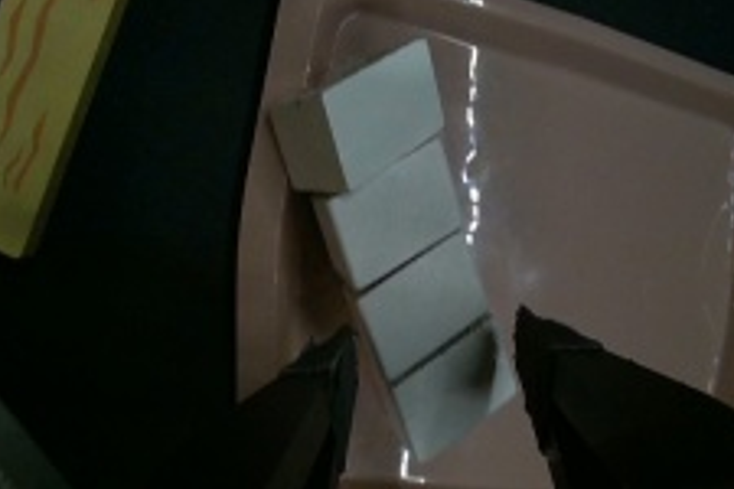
object length the white sushi roll at 402,226 (centimetres) = 3.9
deeper object, the white sushi roll at 402,226 vs the pink tray at 663,177 = pink tray
